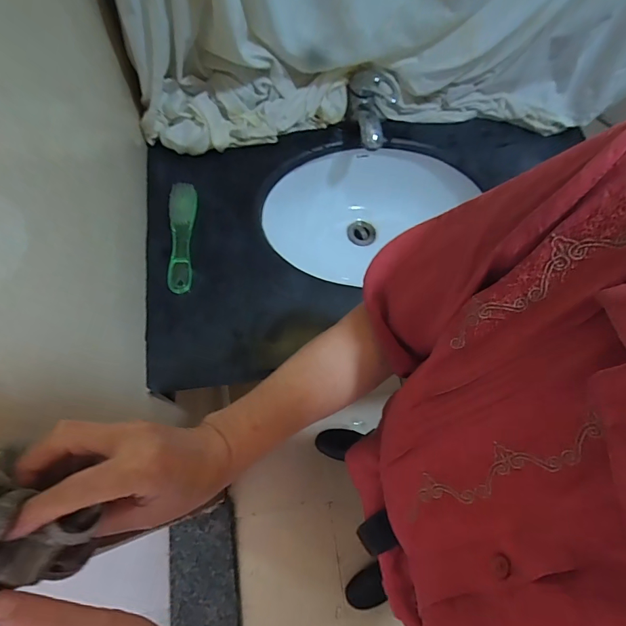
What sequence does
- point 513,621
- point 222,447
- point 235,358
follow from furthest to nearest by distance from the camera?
1. point 235,358
2. point 222,447
3. point 513,621

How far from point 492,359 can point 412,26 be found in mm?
609

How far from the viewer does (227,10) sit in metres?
0.536

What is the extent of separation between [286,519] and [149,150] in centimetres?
103.9

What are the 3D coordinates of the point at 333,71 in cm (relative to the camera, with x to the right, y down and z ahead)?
(3.5, -40.4, 67.5)

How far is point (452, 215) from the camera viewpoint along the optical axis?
0.343 metres

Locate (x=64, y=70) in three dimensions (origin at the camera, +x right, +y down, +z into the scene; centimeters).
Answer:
(-35.6, -34.6, 57.7)

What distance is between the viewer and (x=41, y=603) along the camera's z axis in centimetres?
22.6

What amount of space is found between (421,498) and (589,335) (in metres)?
0.155

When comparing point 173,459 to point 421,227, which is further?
point 421,227

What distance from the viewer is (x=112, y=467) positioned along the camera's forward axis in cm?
24.7

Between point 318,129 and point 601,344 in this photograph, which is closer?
point 601,344

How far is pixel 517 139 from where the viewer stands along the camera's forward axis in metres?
0.782

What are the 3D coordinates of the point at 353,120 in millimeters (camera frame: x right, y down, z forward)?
(74, -352, 739)

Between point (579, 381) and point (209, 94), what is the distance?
67.2 cm

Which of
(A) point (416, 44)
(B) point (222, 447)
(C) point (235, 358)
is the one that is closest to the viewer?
(B) point (222, 447)

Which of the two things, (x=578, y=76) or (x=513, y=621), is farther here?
(x=578, y=76)

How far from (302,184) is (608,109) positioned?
0.571 m

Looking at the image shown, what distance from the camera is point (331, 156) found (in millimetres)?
758

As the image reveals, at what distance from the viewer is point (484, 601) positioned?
242 mm

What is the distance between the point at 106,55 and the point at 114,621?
2.241ft

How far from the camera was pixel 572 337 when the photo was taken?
21.5 cm

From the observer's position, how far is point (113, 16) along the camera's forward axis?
55.8cm
